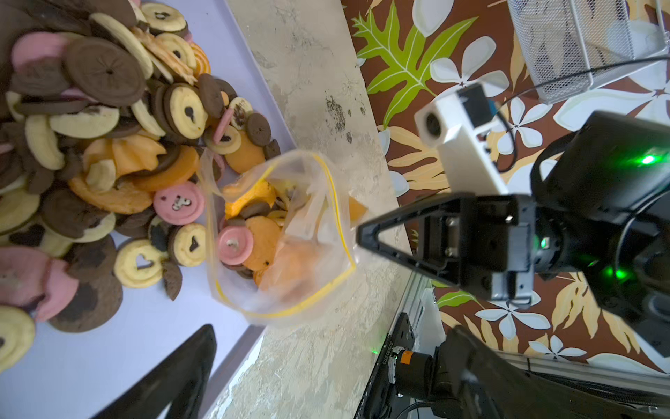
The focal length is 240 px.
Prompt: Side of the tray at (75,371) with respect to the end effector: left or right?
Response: Left

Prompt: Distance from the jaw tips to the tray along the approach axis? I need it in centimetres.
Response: Roughly 1.5 cm

